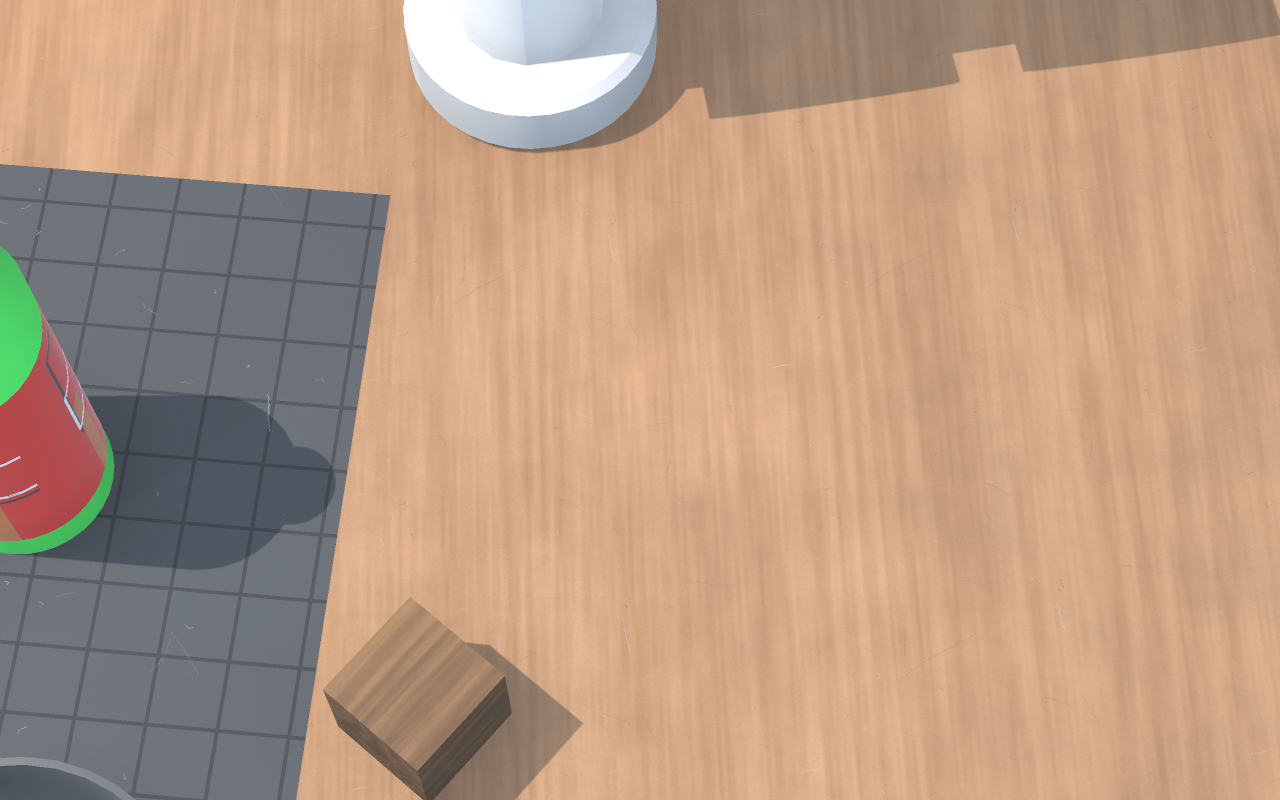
### What is the depth value of the block seen at (419,700)? Reply in plain English.
The camera is 35.0 inches from the block seen at (419,700).

### What is the depth value of point (44,300)? Reply in plain English.
The camera is 39.8 inches from point (44,300).

### What is the depth value of point (888,265)? Reply in plain English.
The camera is 40.0 inches from point (888,265).

### What is the depth value of point (600,230)? Reply in plain English.
The camera is 40.3 inches from point (600,230).

### What is the depth value of point (39,388)? Reply in plain English.
The camera is 34.3 inches from point (39,388).

